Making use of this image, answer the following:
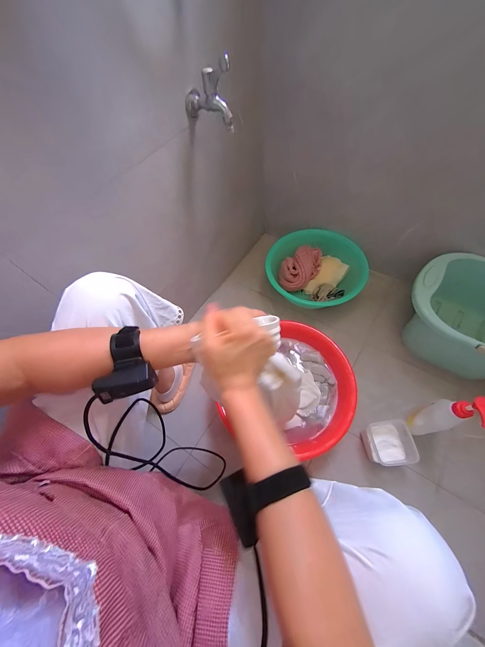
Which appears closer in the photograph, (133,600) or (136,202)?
(133,600)

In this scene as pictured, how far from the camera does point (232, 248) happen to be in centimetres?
94.2

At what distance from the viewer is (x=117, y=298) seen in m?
0.371

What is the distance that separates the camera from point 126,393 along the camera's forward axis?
0.286 m

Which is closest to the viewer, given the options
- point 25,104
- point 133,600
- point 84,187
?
point 133,600

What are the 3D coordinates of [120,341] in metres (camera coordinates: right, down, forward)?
(-0.157, 0.024, 0.307)

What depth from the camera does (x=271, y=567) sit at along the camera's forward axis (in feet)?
0.623

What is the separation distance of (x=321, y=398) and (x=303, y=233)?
2.054 ft

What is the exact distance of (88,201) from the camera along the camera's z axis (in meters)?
0.450

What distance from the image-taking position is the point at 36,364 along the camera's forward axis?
28.0 cm

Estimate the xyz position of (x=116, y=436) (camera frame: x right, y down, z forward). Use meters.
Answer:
(-0.211, 0.189, 0.397)

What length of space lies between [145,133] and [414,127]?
0.718 m

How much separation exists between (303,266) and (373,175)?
1.175 ft

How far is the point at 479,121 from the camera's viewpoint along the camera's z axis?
23.67 inches

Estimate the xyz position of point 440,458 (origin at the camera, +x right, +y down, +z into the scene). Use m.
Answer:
(0.512, 0.349, 0.598)

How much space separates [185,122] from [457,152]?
73.6 centimetres

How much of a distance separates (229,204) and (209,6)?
0.414m

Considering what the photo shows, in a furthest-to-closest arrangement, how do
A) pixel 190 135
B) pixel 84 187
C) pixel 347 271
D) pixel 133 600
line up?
pixel 347 271 → pixel 190 135 → pixel 84 187 → pixel 133 600

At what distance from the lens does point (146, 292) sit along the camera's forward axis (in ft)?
1.561

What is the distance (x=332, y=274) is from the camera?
92.2cm

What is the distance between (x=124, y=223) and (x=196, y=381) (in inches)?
19.74

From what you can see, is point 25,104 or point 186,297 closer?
point 25,104
